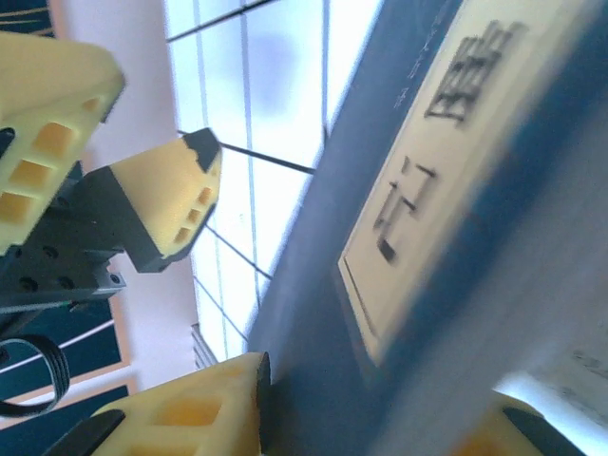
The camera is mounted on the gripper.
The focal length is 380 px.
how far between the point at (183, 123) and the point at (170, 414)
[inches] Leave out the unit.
16

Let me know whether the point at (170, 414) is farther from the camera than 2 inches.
yes

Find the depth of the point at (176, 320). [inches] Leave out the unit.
23

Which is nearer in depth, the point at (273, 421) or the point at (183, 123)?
point at (273, 421)

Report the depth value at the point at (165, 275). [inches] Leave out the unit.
21

